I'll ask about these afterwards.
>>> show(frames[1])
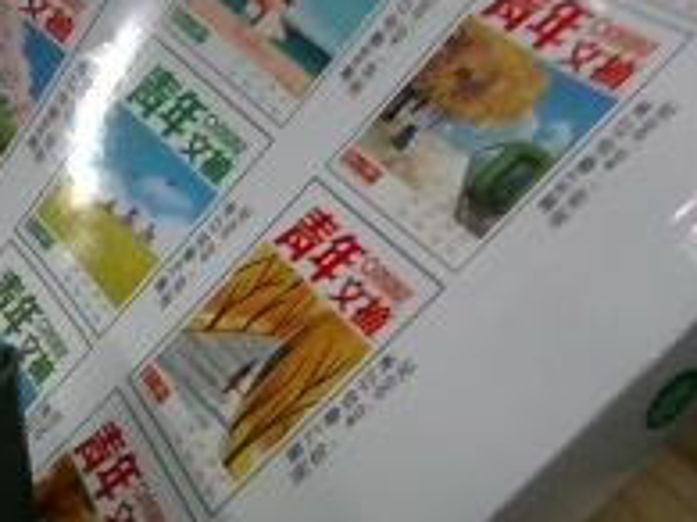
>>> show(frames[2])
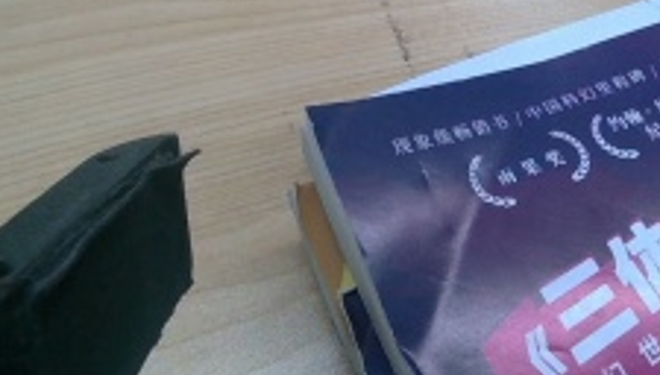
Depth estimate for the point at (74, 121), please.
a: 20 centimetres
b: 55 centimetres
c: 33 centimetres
a
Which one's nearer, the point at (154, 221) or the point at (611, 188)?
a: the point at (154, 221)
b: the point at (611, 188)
a
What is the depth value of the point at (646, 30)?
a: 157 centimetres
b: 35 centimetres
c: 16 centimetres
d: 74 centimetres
c
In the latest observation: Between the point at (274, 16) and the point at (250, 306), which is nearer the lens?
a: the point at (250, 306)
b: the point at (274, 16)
a
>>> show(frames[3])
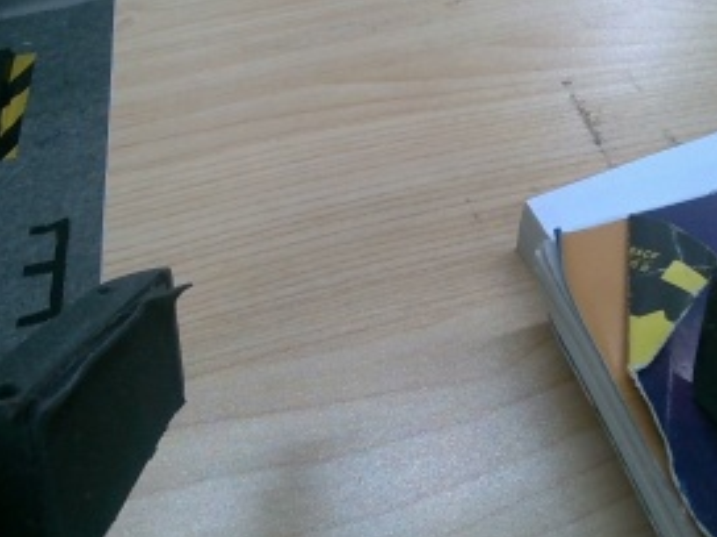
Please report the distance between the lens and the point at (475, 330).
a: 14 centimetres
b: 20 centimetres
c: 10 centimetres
a
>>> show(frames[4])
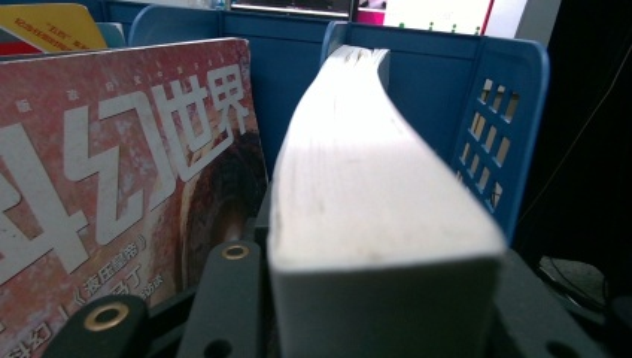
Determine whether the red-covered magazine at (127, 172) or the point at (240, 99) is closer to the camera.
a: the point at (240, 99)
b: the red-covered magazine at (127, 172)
b
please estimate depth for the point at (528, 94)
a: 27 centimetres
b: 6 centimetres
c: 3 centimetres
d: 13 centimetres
d
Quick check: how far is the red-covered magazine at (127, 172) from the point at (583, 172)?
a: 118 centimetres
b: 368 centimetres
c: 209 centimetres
a
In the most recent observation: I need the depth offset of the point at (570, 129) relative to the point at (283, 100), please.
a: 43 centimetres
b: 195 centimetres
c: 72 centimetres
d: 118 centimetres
c
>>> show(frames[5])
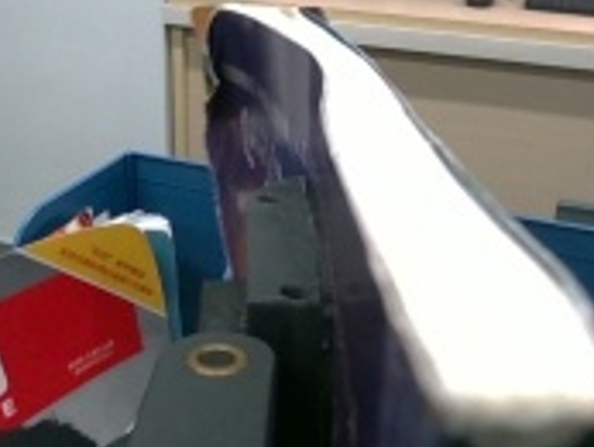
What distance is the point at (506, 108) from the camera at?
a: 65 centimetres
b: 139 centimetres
b
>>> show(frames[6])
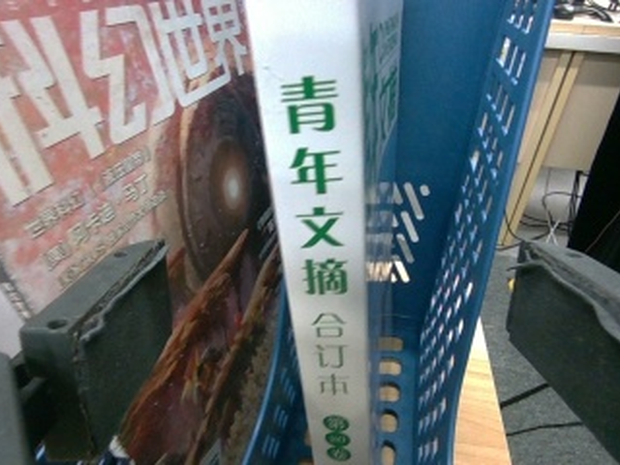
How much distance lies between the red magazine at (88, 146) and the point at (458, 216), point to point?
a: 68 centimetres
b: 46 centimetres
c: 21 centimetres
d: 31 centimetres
c
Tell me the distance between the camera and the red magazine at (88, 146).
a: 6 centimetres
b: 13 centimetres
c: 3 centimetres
b
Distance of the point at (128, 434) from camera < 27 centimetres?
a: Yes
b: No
a
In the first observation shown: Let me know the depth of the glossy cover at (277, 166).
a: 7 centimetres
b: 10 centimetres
b
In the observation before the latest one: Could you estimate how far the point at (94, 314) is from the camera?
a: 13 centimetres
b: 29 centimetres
b
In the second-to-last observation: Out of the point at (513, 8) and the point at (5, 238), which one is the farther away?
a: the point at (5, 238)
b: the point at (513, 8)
a
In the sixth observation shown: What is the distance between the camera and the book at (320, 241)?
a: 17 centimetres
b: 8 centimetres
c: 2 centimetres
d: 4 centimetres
b
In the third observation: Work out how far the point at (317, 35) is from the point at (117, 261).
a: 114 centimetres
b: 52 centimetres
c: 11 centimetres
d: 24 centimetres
c
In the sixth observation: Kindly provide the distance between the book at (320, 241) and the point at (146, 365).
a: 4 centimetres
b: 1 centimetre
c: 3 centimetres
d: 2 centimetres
a
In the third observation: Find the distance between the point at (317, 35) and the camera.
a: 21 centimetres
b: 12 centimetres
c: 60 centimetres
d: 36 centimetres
a
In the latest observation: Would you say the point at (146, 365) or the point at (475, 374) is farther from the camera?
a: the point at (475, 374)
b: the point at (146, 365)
a
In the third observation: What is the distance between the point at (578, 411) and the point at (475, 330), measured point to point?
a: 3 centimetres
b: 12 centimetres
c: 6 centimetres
a
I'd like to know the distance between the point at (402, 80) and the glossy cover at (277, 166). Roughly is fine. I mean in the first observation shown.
2 centimetres.
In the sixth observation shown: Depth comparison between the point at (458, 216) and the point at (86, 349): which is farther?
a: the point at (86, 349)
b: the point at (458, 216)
b
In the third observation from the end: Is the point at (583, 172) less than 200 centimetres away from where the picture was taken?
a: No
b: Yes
b
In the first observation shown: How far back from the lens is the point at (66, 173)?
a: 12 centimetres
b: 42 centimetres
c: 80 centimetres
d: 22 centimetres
a
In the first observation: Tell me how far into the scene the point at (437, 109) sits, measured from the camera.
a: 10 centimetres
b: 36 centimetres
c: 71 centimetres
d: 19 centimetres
a
